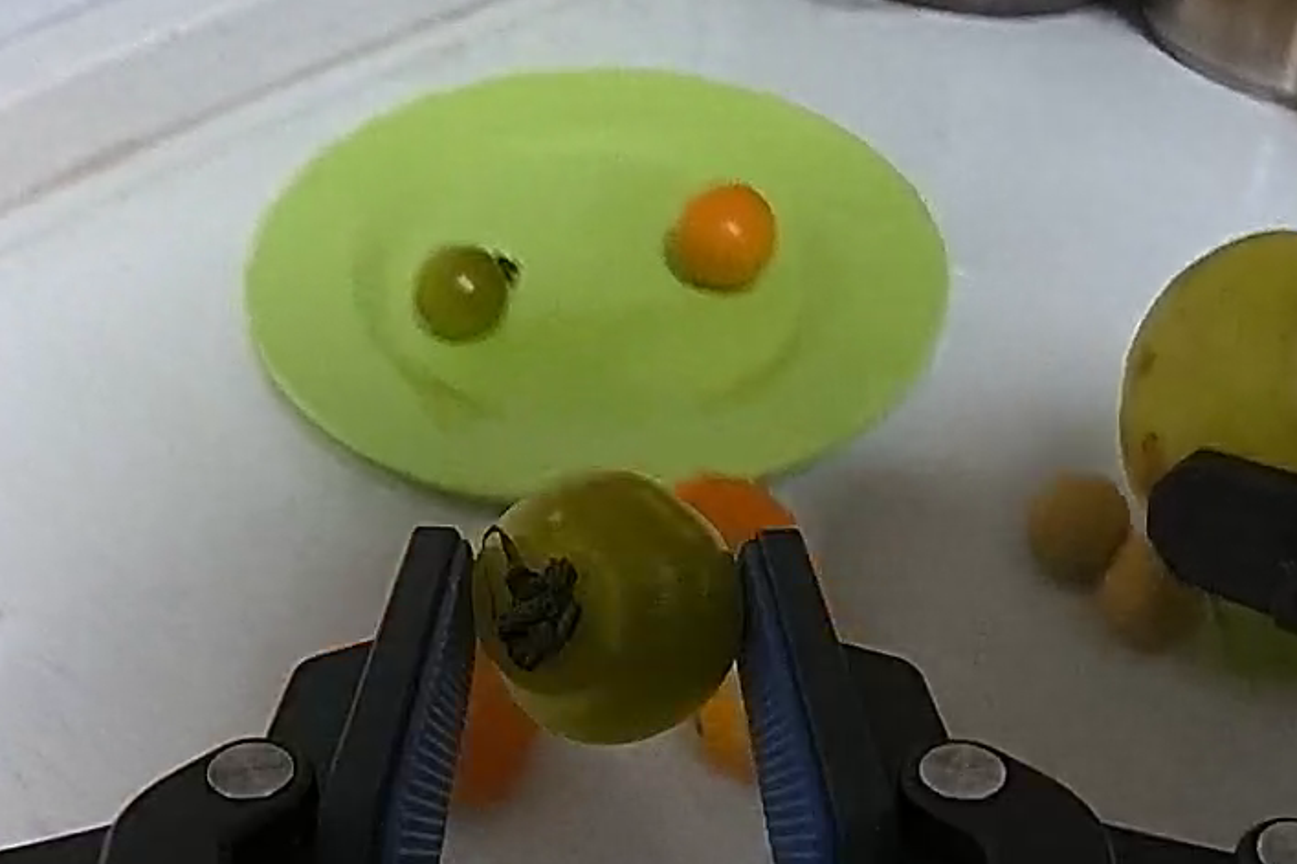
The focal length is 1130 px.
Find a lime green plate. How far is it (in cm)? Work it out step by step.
Pixel: (611, 364)
Opposite edges: (248, 314), (942, 245)
Span in the image = sqrt((942 - 248)^2 + (314 - 245)^2) = 697 px
Physical span ≈ 21.7 cm
Depth = focal length * physical span / span in the image = 1130 * 21.7 / 697 = 35.2 cm
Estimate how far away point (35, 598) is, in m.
0.26
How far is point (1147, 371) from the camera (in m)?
0.14
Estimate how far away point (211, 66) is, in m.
0.45
